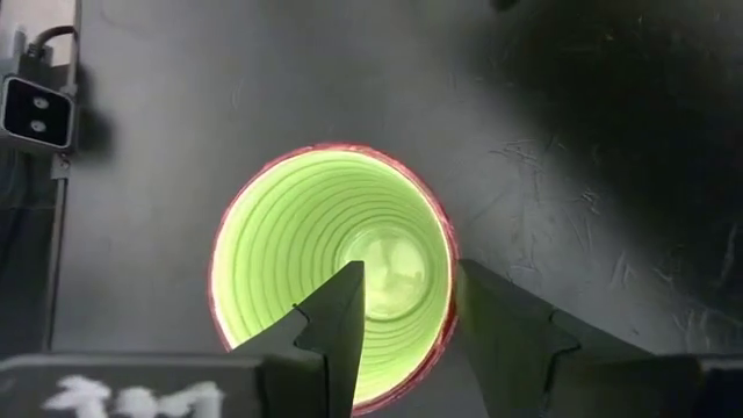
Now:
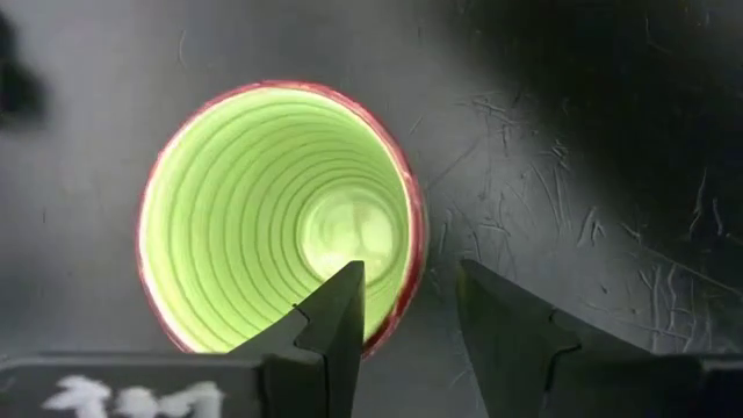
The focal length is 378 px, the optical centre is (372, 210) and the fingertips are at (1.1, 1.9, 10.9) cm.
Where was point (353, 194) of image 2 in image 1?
[388, 232]
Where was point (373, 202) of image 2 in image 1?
[407, 240]
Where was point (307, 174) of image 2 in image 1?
[347, 213]
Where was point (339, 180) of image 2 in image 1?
[375, 219]
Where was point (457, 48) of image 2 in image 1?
[491, 100]
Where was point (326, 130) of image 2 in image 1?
[367, 179]
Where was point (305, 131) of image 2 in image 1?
[349, 180]
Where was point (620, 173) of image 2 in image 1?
[650, 219]
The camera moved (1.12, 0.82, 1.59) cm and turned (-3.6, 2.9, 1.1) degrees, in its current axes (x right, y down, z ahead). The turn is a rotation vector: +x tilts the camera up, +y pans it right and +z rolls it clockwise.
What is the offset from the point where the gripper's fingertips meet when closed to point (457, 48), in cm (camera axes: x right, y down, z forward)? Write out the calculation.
Same point in image 1: (491, 100)
Lens distortion: small
With the camera's turn undone = (491, 100) rotated by (3.6, -2.9, -1.1) degrees = (470, 73)
Shift in y = 73 - 48 = 25 px
Pixels from centre = 73 - 210 = -137 px
Depth = (focal length * move down - pixels from centre * move ahead) / shift = (378 * 0.82 - (-137) * 1.59) / 25 = (309.96 - (-217.83)) / 25 = 527.79 / 25 = 21.1 cm
Right of the camera: about 4.8 cm
Down from the camera: about -9.2 cm
From the fingertips = (right, down, depth) - fingertips = (4.8, -9.2, 21.1) - (1.1, 1.9, 10.9) = (3.7, -11.1, 10.2) cm
Would the fingertips close on that exact spot? no
